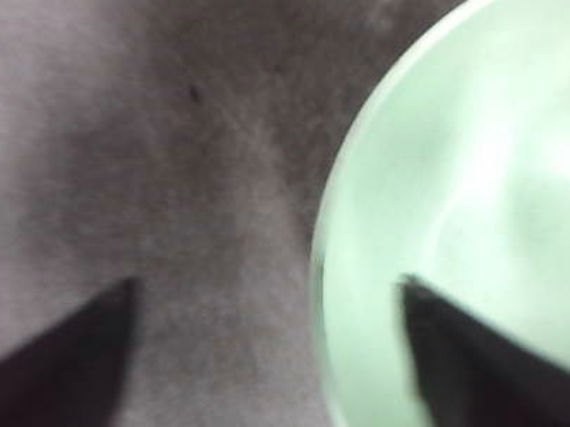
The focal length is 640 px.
What is the distance between the camera and the green bowl at x=528, y=195? It's about 0.206 m away.
Which one is deeper in the image, the spot at pixel x=420, y=342 or the spot at pixel x=521, y=188? Looks like the spot at pixel x=521, y=188.
Estimate the distance from the camera to the spot at pixel x=286, y=34. Approximately 0.212 m.
how far away is the spot at pixel x=88, y=362 from the camera in this shot About 0.107 m.
Work out how far the spot at pixel x=490, y=277 is from the camera's viewpoint. 0.206 m.
